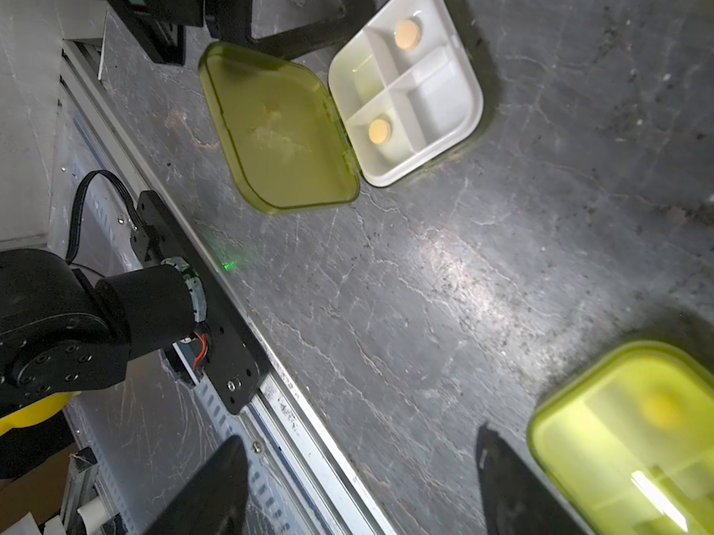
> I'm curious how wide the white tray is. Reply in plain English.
6.4 centimetres
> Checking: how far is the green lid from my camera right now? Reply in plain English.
17.1 centimetres.
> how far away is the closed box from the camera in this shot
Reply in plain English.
The closed box sits about 12.7 centimetres away.
